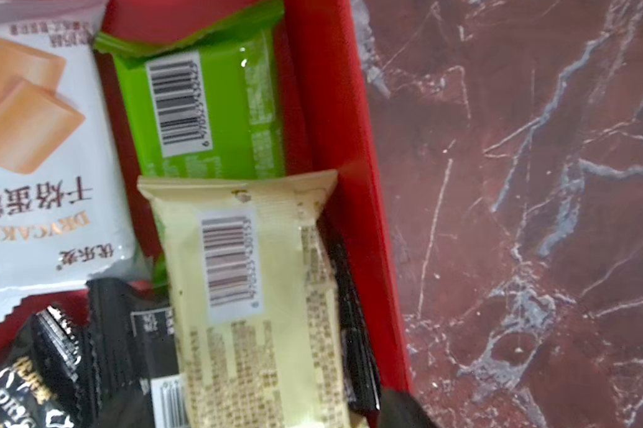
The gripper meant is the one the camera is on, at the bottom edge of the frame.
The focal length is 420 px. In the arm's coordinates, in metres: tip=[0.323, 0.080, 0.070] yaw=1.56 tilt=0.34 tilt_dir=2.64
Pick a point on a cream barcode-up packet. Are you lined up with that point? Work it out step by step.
Cream barcode-up packet: pixel (255, 310)
Where the gripper would land: (256, 380)
Error right in the picture ≈ 0.001 m
Error up in the picture ≈ 0.015 m
Picture right, in the arm's axes = (cos(yaw), sin(yaw)) = (cos(1.56), sin(1.56)) = (0.011, 1.000)
Picture up, in the arm's axes = (-sin(yaw), cos(yaw)) = (-1.000, 0.011)
Move = error right * picture right + error up * picture up = 0.001 * (0.011, 1.000) + 0.015 * (-1.000, 0.011) = (-0.015, 0.001) m
New position = tip + move = (0.323, 0.080) + (-0.015, 0.001) = (0.308, 0.081) m
Distance to move = sqrt((-0.015)^2 + 0.001^2) = 0.015 m
Lined up (within 0.02 m)? 0.015 < 0.02, so yes
